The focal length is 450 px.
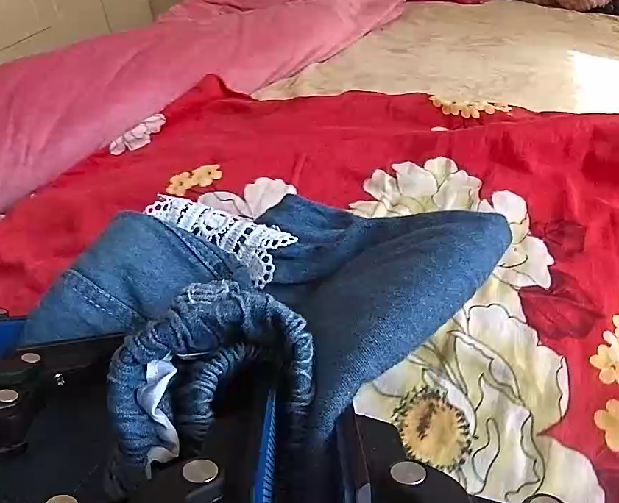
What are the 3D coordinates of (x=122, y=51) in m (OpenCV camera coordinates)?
(-0.281, -0.307, 0.597)

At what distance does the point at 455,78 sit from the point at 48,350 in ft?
2.158

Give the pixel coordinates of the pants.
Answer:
[380,260]

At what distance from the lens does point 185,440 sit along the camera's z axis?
101mm

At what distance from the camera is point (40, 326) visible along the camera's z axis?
0.160 meters

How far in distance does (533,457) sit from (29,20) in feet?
8.969

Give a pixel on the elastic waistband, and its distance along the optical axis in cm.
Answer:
(226,334), 11.2 cm

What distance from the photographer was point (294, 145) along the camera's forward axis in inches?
15.70

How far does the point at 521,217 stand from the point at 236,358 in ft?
0.859

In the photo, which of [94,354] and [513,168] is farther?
[513,168]

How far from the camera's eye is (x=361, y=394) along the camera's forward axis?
21.3 centimetres

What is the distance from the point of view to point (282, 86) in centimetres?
71.7

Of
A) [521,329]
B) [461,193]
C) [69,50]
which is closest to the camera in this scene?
[521,329]

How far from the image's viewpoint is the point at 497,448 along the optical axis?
0.588ft

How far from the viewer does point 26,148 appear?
1.676ft

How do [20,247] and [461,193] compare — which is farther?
[20,247]

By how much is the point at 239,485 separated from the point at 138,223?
0.140 meters

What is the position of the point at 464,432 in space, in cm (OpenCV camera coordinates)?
(7.2, 8.3, 18.9)

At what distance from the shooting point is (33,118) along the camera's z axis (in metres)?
0.514
